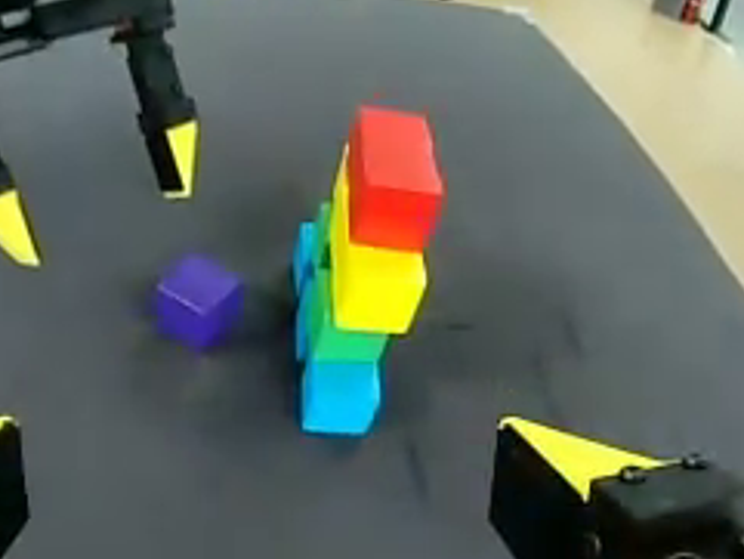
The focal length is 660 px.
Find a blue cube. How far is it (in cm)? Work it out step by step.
Position in the image: (341, 390)
Opposite edges: (304, 398), (381, 398)
Apparent span = 381 - 304 = 77 px
Physical span ≈ 3.4 cm
Depth = focal length * physical span / apparent span = 660 * 3.4 / 77 = 29.1 cm
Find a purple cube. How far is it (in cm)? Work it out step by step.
Position in the image: (196, 298)
Opposite edges: (180, 337), (218, 263)
Apparent span = sqrt((218 - 180)^2 + (337 - 263)^2) = 83 px
Physical span ≈ 4.1 cm
Depth = focal length * physical span / apparent span = 660 * 4.1 / 83 = 32.6 cm
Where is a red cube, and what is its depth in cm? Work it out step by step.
Position in the image: (396, 177)
Opposite edges: (350, 179), (439, 179)
Apparent span = 439 - 350 = 89 px
Physical span ≈ 3.5 cm
Depth = focal length * physical span / apparent span = 660 * 3.5 / 89 = 26.0 cm
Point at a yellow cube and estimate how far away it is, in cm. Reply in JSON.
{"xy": [375, 282], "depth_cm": 24.8}
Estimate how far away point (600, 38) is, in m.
3.15
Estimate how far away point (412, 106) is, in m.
0.55
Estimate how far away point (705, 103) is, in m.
2.70
